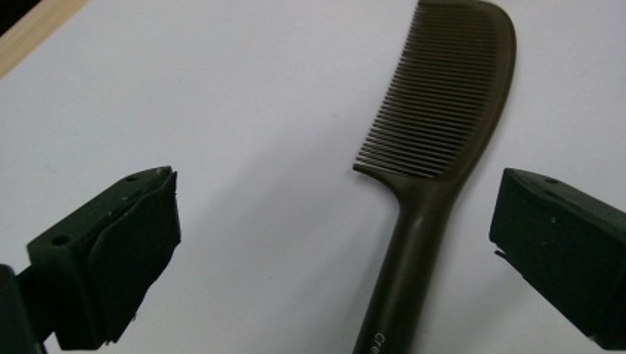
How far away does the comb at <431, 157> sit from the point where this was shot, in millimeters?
139 millimeters.

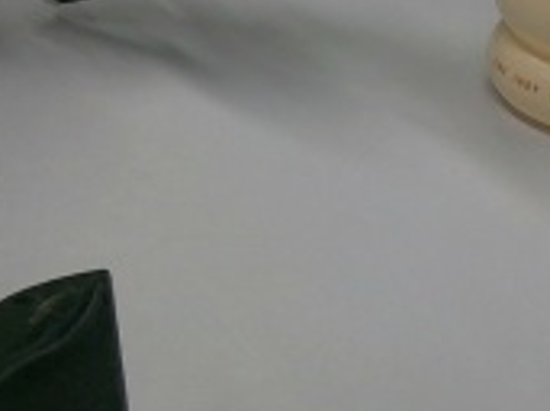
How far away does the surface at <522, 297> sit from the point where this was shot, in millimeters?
218 millimeters.

